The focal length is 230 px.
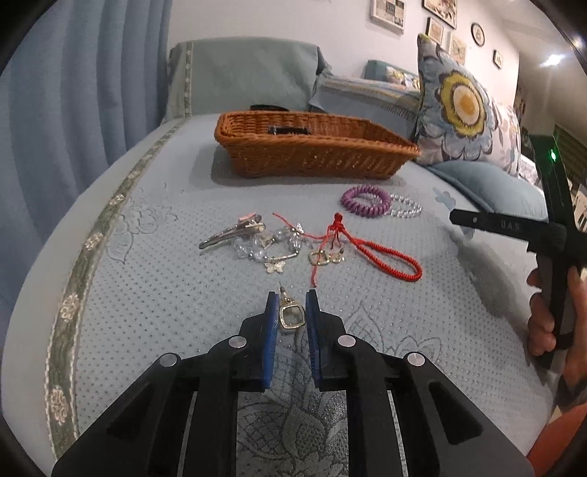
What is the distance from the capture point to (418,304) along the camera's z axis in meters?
0.148

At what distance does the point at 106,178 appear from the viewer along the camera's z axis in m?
0.302

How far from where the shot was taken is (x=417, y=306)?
0.146 m

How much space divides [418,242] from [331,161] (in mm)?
147

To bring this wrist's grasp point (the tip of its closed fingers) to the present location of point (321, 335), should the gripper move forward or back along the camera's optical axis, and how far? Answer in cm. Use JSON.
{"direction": "back", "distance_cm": 5.1}

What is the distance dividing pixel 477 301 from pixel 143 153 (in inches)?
23.34

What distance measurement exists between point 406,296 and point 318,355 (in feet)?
0.370

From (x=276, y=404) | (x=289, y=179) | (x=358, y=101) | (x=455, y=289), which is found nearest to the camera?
(x=276, y=404)

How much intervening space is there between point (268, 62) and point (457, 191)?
1054 millimetres

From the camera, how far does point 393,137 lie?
1.075ft

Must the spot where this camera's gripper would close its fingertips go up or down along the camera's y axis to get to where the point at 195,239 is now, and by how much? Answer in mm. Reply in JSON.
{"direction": "up", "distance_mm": 38}

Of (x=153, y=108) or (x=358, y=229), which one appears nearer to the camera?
(x=358, y=229)

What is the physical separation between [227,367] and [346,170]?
28.6 cm

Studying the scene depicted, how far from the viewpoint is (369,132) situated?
0.387 meters

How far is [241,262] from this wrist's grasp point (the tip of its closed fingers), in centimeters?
5.6

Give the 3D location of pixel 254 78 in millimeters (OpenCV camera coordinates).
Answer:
(-192, -823, 903)

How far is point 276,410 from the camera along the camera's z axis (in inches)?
3.61

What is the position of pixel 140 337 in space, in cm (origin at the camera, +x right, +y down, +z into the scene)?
(-9.7, 6.0, 11.0)

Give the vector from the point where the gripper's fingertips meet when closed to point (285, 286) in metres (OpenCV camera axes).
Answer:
(-0.005, -0.005, 0.023)

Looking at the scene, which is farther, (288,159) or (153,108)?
(153,108)

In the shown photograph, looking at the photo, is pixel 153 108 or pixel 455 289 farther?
pixel 153 108

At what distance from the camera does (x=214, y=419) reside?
0.134ft

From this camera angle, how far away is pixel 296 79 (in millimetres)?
960

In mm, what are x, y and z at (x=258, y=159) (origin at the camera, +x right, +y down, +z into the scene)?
(-41, -97, 248)

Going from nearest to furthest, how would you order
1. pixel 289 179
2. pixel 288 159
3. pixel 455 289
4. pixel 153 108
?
pixel 455 289
pixel 288 159
pixel 289 179
pixel 153 108

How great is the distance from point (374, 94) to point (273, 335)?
0.837m

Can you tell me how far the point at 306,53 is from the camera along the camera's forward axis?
0.908 m
